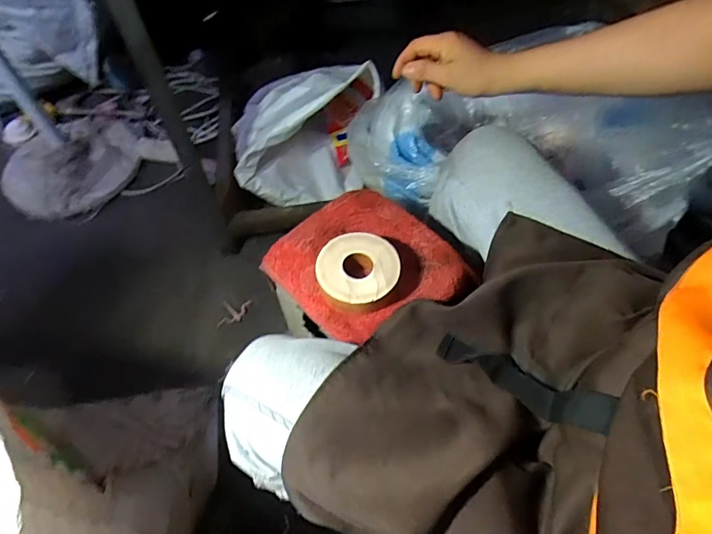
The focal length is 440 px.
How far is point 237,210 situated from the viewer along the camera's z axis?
1021 mm

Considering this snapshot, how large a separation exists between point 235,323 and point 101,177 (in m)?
0.661

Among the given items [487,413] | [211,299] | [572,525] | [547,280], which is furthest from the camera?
[211,299]

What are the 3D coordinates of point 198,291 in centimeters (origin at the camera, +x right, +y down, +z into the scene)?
(-35.9, 5.7, 99.2)

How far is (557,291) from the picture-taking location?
0.491 meters

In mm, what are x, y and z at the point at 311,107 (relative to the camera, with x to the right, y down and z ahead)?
(-91, -325, 891)

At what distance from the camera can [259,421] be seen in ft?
1.387

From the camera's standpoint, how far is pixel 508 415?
0.426m

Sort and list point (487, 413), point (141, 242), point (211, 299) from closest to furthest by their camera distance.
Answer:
point (487, 413) → point (211, 299) → point (141, 242)

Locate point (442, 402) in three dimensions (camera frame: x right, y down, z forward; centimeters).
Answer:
(8.6, 13.4, 43.3)

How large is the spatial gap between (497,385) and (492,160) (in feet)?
0.864

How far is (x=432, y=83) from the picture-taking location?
0.518 meters

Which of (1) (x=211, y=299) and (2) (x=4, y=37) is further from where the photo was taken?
(2) (x=4, y=37)

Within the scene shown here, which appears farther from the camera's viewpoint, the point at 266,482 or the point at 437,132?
the point at 437,132

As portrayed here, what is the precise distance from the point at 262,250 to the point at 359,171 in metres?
0.393

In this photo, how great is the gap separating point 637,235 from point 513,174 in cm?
23.7

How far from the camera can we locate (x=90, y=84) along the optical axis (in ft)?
4.180

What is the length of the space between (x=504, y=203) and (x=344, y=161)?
2.193 ft

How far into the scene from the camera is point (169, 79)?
1.443 meters

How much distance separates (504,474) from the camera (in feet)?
1.264

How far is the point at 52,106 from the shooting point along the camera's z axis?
1315 millimetres

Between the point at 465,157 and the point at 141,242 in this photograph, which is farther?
the point at 141,242

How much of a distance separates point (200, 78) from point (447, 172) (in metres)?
1.110
